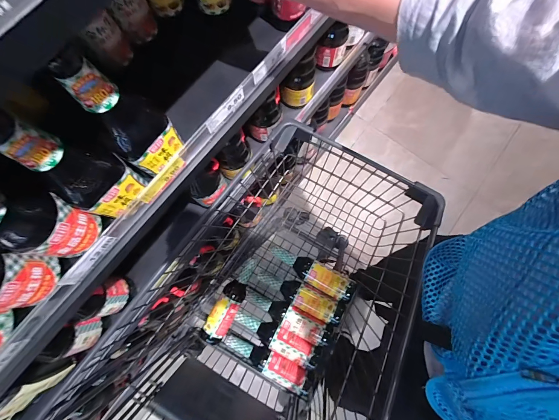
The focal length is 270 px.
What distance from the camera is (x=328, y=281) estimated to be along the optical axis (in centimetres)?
73.9

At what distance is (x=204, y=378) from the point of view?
0.64 metres

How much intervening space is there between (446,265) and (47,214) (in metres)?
0.54

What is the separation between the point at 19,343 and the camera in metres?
0.40

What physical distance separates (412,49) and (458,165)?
4.164ft

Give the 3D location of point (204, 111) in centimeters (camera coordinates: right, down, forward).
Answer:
(-13.2, -17.2, 48.3)

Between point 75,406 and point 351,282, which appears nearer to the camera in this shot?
point 75,406

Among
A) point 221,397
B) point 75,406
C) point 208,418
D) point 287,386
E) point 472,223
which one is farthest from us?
point 472,223

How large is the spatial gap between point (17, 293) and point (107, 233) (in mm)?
121

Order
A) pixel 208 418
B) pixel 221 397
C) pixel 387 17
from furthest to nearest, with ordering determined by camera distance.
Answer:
pixel 221 397, pixel 208 418, pixel 387 17

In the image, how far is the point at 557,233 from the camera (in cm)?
19.4

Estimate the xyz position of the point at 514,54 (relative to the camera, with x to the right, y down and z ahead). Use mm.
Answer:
(190, -125, 221)

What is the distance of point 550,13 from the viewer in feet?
0.67

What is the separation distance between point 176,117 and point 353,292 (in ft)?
1.98

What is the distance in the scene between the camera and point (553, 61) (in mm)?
202

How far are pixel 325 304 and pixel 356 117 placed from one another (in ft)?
3.40

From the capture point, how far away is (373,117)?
4.677ft

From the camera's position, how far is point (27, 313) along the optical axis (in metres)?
0.40

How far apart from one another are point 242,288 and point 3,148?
1.987 ft

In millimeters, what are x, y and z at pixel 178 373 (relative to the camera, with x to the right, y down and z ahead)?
(-228, 371, 616)

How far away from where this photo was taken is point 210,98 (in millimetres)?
484

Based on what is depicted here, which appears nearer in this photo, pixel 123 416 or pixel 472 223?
pixel 123 416

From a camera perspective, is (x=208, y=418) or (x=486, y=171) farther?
(x=486, y=171)
